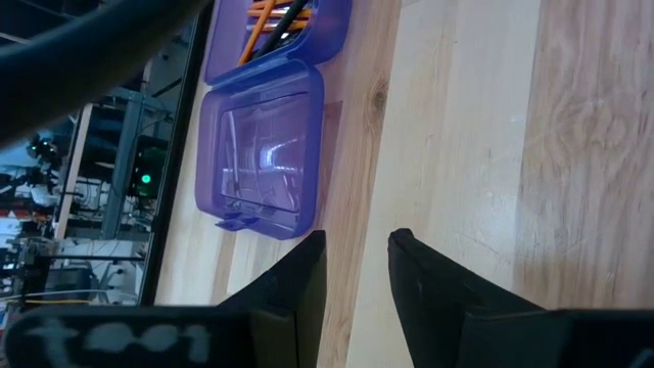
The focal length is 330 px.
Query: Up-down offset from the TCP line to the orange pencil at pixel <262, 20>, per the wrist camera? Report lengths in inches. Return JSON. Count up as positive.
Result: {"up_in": 3.9}
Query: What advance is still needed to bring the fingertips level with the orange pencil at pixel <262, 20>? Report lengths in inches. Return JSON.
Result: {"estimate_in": 10.7}
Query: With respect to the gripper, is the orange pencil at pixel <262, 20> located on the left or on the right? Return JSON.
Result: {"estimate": "left"}
